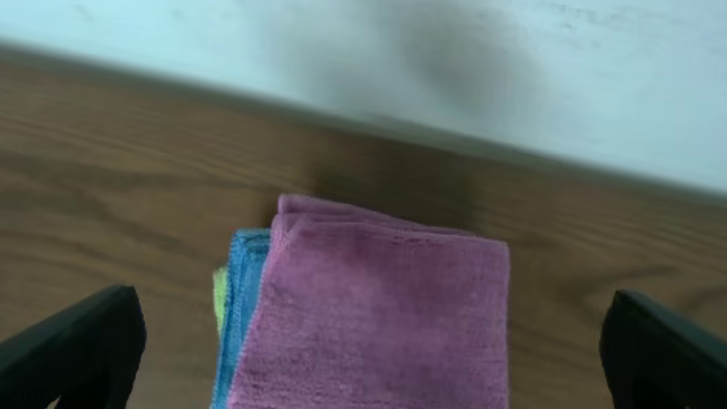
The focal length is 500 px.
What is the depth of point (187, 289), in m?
0.362
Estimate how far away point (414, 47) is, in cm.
38.8
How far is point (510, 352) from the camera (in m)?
0.370
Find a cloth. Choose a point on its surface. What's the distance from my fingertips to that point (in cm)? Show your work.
Where the fingertips would meet: pixel (363, 312), depth ≈ 9.5 cm
Cloth: pixel (375, 334), depth ≈ 27.8 cm
Forward = object depth - fingertip depth = 27.8 - 9.5 = 18.3 cm
Right of the fingertips ≈ 0.5 cm
Down from the fingertips ≈ 7.7 cm
Total distance = √(forward² + right² + down²) = √(18.3² + 0.5² + 7.7²) = 19.9 cm
